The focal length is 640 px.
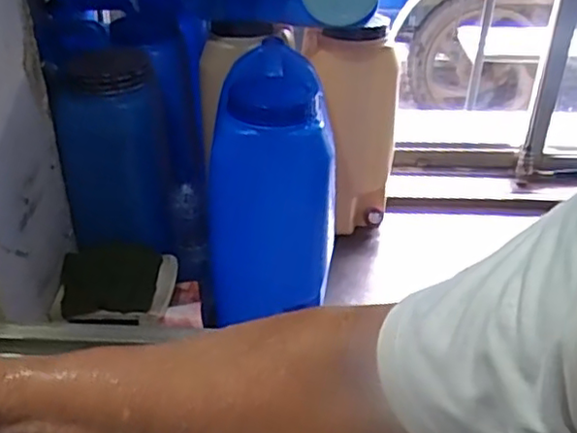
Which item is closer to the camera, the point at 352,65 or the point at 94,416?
the point at 94,416

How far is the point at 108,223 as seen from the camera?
1.017 meters

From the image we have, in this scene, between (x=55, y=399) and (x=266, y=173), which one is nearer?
(x=55, y=399)

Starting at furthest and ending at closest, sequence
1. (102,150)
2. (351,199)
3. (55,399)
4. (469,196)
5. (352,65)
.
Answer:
1. (469,196)
2. (351,199)
3. (352,65)
4. (102,150)
5. (55,399)

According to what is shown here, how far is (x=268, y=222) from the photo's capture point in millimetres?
965

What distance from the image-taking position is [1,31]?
75.9 centimetres

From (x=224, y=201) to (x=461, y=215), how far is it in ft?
2.252

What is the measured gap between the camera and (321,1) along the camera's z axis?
1.032 meters

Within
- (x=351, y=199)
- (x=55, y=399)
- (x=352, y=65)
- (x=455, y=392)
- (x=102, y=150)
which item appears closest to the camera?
(x=455, y=392)

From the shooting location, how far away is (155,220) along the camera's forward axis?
3.450ft

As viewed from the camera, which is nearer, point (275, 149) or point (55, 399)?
point (55, 399)

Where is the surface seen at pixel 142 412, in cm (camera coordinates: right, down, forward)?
(-8.1, 10.8, 35.0)

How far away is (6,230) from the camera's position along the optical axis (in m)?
0.775

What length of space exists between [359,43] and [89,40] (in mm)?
521

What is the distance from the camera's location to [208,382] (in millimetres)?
354

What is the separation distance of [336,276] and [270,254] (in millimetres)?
273

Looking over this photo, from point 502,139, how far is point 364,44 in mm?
1452

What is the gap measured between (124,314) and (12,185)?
0.240m

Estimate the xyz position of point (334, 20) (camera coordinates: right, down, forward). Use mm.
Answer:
(75, -321, 1053)

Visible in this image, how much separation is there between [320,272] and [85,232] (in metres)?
0.382

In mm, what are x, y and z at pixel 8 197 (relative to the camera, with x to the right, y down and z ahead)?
(-350, -24, 784)

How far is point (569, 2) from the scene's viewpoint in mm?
1642

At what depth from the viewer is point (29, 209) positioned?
0.843 meters
